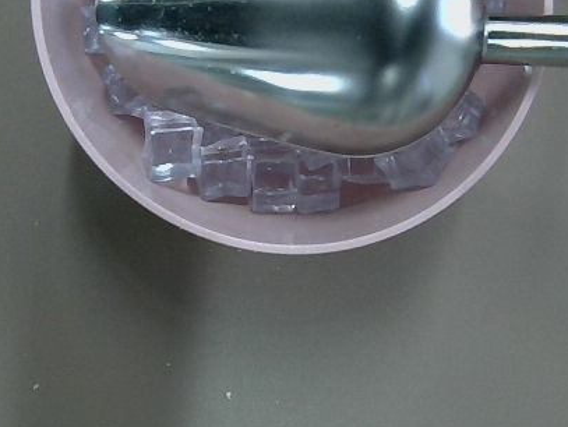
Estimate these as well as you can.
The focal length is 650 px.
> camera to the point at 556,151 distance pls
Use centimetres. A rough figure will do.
35cm
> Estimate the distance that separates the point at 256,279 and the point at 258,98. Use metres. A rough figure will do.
0.12m
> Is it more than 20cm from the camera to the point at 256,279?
yes
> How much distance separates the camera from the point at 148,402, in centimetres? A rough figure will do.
34cm
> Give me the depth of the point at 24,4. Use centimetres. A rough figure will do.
34cm
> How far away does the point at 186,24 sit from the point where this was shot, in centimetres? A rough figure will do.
24cm
